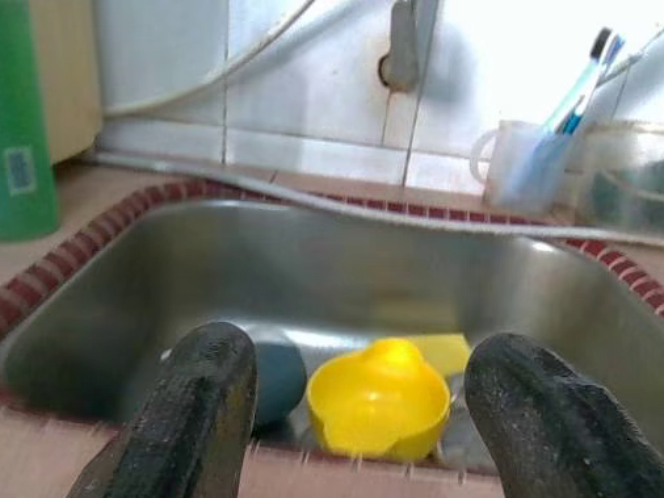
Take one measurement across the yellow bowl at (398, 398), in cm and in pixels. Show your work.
Physical size ≈ 10.5 cm
Endpoints: (307, 389), (448, 404)
Size in pixels = √((448 − 307)² + (404 − 389)²) = 142 px
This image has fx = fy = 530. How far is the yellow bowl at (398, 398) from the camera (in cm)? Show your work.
Distance = focal length × physical size / size in pixels = 530 × 10.5 / 142 = 39.2 cm
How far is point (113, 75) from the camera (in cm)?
50.3
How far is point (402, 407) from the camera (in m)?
0.40
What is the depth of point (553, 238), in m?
0.47
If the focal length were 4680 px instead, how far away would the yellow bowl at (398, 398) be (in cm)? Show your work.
Distance = focal length × physical size / size in pixels = 4680 × 10.5 / 142 = 346.1 cm
